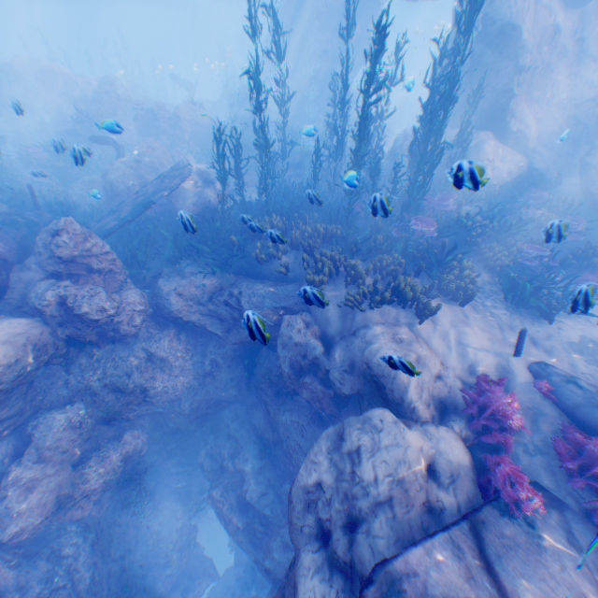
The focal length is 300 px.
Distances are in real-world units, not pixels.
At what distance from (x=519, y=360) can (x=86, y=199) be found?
1892 cm

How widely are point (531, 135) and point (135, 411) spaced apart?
70.4 ft

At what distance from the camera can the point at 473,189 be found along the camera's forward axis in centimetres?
434

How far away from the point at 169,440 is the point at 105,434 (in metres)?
2.36

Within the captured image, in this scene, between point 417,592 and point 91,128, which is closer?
point 417,592

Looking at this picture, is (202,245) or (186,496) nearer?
(202,245)

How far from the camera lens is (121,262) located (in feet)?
31.5

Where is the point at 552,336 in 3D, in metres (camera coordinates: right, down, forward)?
(7.27, 1.08, 8.57)

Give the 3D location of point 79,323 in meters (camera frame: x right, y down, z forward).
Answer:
(-5.67, 0.64, 7.74)

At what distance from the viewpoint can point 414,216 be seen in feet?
36.2

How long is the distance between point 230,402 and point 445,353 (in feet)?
26.2

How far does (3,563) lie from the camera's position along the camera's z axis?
6996 mm

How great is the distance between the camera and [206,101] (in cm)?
3019

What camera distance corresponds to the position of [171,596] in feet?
38.3

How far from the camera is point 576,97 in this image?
605 inches

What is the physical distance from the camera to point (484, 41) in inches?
533

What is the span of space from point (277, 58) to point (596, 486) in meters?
15.9

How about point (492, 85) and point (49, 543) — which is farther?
point (492, 85)

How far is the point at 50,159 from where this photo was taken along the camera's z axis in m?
17.7

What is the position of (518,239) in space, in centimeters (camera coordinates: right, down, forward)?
(811, -220, 1106)

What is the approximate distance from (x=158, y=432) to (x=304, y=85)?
29518 millimetres

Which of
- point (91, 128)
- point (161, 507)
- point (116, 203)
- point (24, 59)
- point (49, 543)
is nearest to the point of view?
point (49, 543)

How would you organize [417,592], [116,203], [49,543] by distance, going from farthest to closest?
1. [116,203]
2. [49,543]
3. [417,592]
